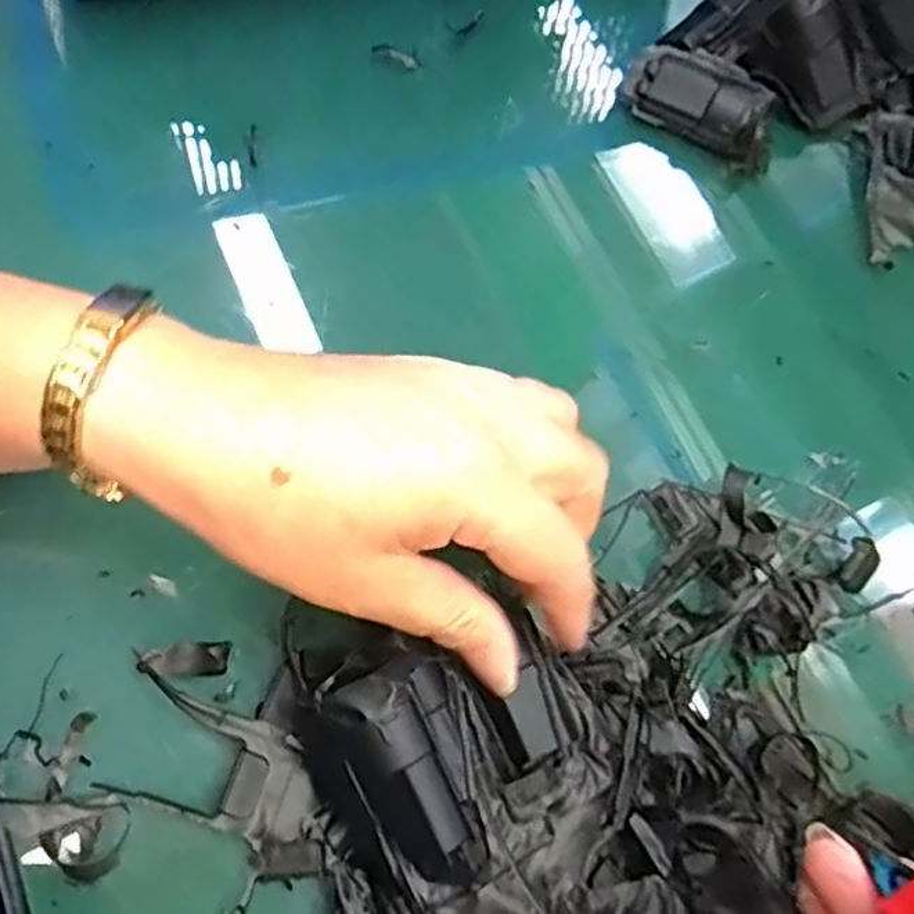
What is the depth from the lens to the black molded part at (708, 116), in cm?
36.2
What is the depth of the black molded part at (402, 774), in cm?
23.1
